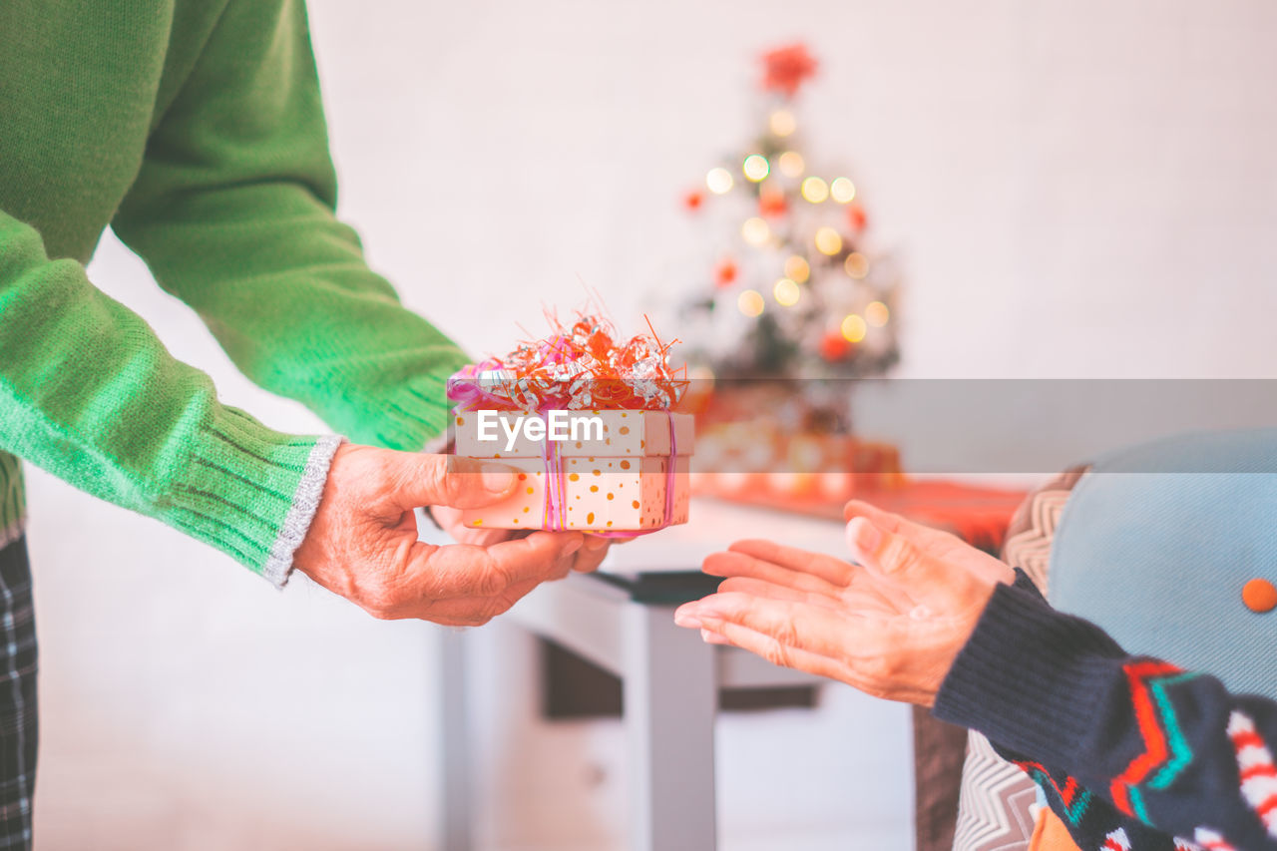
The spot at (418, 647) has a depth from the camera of 1.73 meters.
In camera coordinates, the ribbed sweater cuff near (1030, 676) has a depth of 0.66 meters.
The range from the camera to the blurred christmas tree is 1.51 meters.
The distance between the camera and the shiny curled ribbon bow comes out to 0.77 meters.
